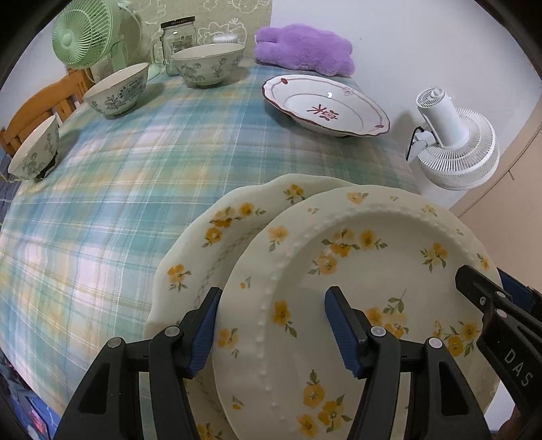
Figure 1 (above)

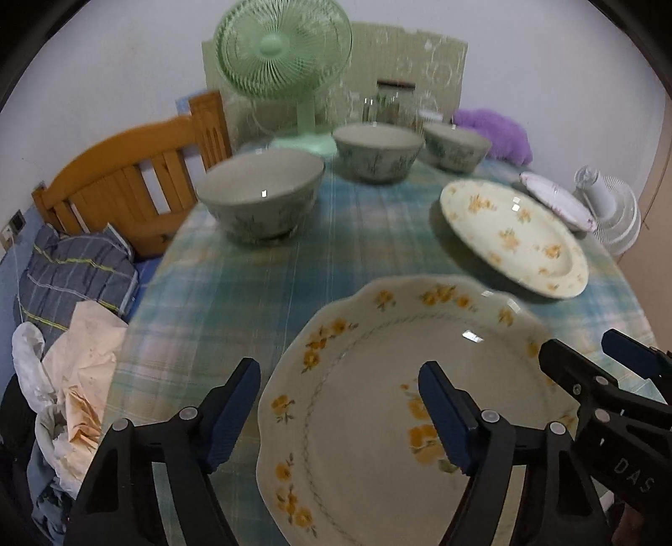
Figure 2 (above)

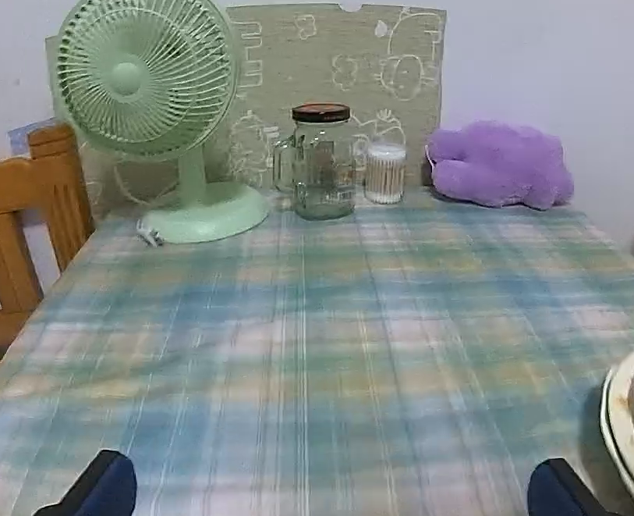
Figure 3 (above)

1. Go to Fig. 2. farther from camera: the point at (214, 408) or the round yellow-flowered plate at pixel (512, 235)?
the round yellow-flowered plate at pixel (512, 235)
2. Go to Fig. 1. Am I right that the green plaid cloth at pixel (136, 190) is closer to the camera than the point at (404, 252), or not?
no
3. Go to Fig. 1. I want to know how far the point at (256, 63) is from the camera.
35.0 cm
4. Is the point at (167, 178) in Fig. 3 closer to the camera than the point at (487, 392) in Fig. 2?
no
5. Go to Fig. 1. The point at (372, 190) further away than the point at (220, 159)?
no
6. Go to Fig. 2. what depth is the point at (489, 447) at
5.5 cm
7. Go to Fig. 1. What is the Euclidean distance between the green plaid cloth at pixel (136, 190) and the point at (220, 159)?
9.1 cm
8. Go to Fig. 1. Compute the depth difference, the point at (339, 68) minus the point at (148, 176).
14.9 cm
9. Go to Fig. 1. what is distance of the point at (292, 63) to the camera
32.5 cm
